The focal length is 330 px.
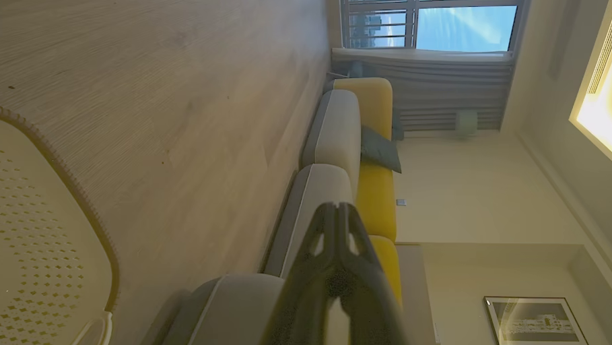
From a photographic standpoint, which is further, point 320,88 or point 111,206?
point 320,88

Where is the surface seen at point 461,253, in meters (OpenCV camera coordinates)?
(1.303, 0.681, 2.630)

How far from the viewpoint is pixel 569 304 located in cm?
233.2

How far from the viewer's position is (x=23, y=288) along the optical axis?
0.47 meters

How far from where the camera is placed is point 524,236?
2.53m

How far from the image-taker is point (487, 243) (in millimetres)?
2533

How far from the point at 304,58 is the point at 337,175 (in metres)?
0.98

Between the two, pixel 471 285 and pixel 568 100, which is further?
pixel 568 100

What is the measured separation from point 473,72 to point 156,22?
3.63 m

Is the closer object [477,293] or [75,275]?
[75,275]

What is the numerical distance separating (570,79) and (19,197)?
13.693 feet

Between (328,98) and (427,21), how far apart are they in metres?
2.17

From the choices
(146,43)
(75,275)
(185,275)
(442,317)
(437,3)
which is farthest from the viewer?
(437,3)

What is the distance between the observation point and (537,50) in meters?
3.34

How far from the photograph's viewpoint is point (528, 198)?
2.90 m

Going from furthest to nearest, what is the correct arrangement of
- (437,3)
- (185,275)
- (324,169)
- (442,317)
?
1. (437,3)
2. (442,317)
3. (324,169)
4. (185,275)

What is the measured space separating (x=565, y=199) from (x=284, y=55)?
289.0cm

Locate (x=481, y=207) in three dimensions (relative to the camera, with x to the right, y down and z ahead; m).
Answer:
(1.611, 0.327, 2.856)

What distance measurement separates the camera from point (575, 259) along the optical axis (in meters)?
2.47

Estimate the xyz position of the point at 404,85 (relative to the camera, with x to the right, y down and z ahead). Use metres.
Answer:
(1.137, -1.020, 3.720)

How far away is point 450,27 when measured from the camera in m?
4.00

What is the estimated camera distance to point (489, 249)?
8.394ft

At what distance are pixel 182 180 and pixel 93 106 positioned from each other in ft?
1.02
